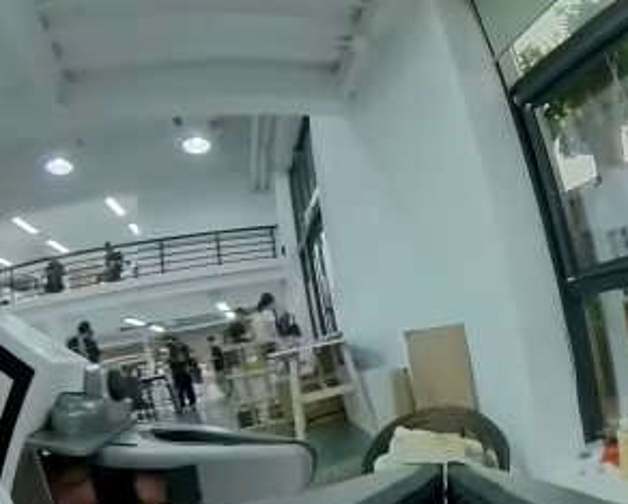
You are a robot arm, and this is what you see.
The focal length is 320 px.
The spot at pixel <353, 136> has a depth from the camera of 2.46m.
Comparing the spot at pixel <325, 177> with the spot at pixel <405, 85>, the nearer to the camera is the spot at pixel <405, 85>.
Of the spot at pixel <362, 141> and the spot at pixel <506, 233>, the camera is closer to the spot at pixel <506, 233>.
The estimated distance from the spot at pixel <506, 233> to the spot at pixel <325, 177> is 2.53m.
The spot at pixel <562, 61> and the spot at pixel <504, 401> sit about 1.34m from each other.
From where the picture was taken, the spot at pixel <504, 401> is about 0.98m away.
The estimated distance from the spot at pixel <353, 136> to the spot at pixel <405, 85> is 0.87m.
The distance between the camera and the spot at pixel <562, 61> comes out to 0.90m.
